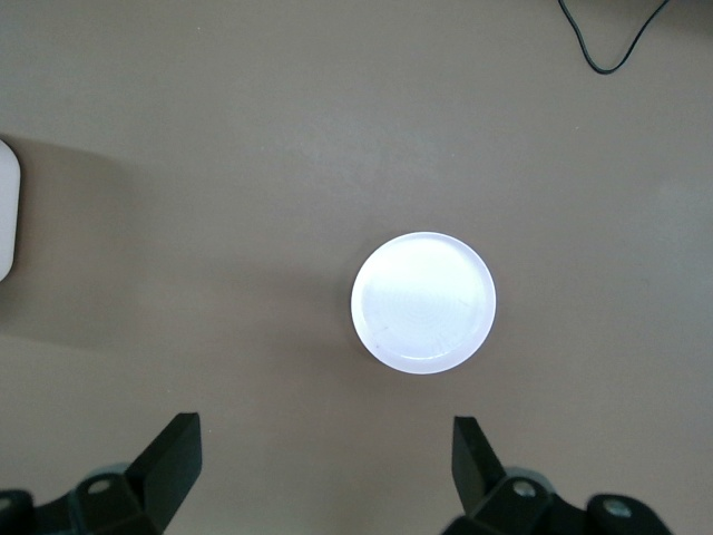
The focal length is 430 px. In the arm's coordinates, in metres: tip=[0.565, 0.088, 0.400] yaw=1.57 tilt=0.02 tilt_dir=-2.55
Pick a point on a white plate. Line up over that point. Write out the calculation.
White plate: pixel (423, 302)
Going straight down, the gripper lands at: (350, 283)
Error right in the picture ≈ 0.095 m
Error up in the picture ≈ -0.026 m
Picture right, in the arm's axes = (cos(yaw), sin(yaw)) = (cos(1.57), sin(1.57)) = (0.001, 1.000)
Picture up, in the arm's axes = (-sin(yaw), cos(yaw)) = (-1.000, 0.001)
Move = error right × picture right + error up × picture up = 0.095 × (0.001, 1.000) + (-0.026) × (-1.000, 0.001) = (0.026, 0.095) m
Goal = tip + move = (0.565, 0.088) + (0.026, 0.095) = (0.591, 0.183) m
Length of the move = √(0.026² + 0.095²) = 0.098 m
Lined up before moving (within 0.02 m)? 0.098 ≥ 0.02, so no
